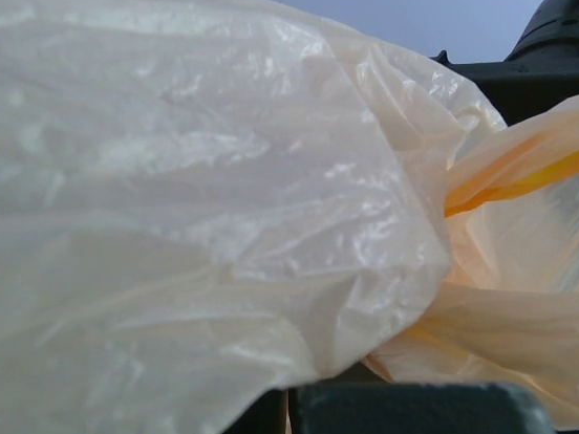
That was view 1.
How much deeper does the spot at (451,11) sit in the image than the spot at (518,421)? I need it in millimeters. 475mm
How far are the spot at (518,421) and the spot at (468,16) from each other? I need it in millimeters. 579mm
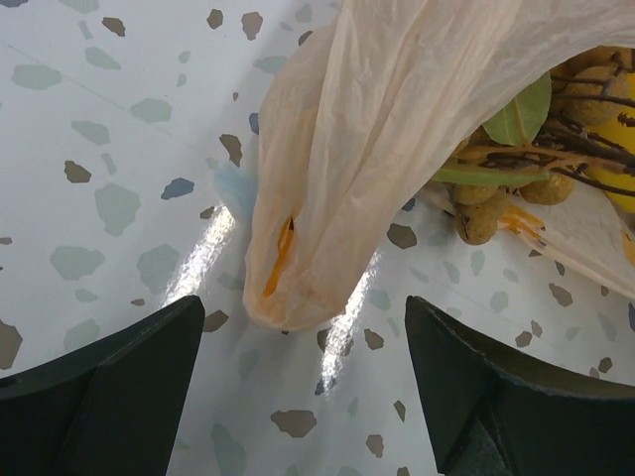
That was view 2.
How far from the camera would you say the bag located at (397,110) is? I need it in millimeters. 106mm
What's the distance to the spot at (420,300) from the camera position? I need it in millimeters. 137mm
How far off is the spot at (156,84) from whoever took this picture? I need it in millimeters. 193mm
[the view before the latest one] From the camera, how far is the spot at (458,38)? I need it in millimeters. 511mm
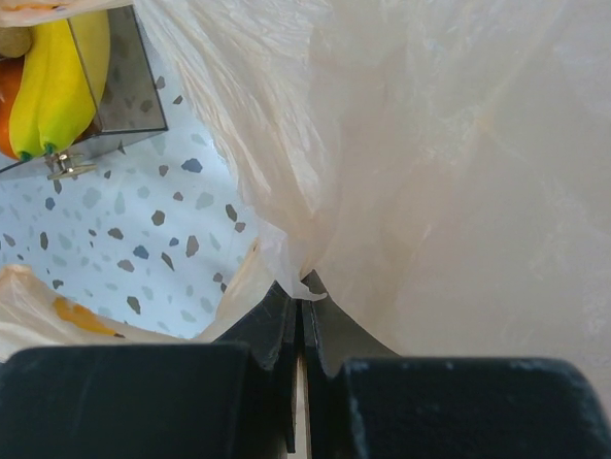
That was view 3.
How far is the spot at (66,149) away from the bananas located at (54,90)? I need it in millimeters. 37mm
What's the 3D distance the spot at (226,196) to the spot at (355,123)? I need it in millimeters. 120mm
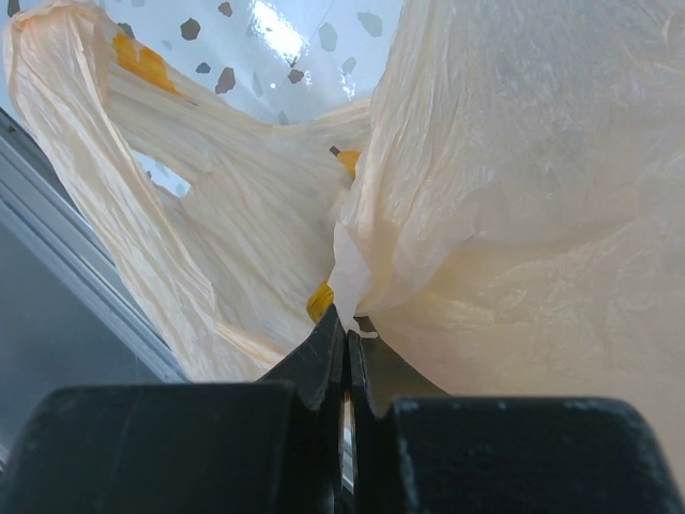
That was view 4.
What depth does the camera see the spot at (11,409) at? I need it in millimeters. 564mm
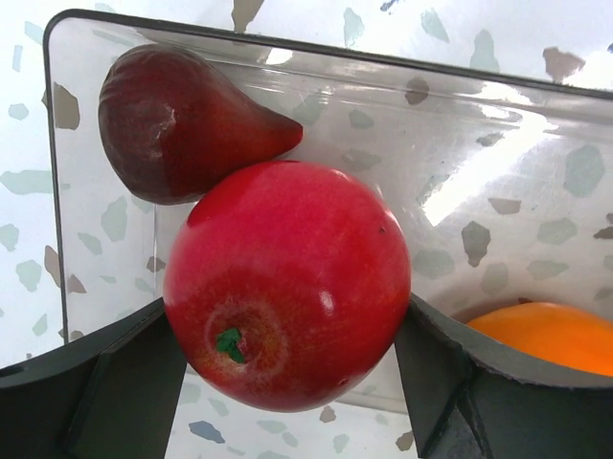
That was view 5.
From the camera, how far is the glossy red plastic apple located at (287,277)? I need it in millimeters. 90mm
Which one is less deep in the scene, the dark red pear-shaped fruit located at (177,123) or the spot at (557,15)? The dark red pear-shaped fruit located at (177,123)
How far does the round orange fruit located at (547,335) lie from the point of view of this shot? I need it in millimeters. 133mm
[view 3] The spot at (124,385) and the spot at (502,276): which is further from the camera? The spot at (502,276)
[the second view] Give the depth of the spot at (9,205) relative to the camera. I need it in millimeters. 158mm
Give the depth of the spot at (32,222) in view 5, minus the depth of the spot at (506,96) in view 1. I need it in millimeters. 42mm
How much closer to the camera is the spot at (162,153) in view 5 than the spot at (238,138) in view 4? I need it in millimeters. 139mm
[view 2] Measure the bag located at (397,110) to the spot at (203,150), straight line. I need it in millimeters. 118mm
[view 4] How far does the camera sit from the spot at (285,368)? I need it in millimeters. 89mm
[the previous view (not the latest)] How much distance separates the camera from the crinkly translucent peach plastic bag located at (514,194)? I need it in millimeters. 216mm
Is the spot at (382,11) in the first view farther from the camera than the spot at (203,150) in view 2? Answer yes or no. Yes
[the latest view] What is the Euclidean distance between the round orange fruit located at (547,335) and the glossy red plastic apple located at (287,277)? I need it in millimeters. 103mm
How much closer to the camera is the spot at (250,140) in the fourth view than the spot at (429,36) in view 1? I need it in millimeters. 269mm
